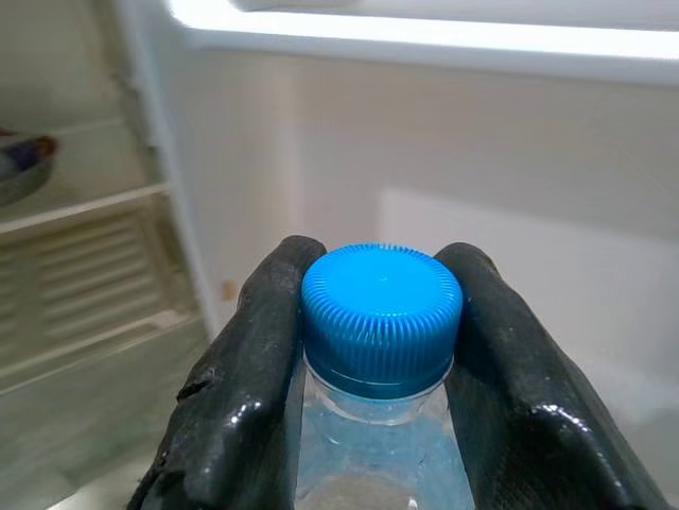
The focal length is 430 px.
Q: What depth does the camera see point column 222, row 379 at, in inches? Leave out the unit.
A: 2.4
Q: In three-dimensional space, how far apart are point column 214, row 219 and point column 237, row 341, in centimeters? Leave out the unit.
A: 17.8
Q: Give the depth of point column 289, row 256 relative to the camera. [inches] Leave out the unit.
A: 3.4
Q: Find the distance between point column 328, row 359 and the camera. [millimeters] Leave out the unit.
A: 74
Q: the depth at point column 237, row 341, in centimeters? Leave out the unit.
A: 6.5
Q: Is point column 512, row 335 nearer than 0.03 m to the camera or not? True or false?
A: false
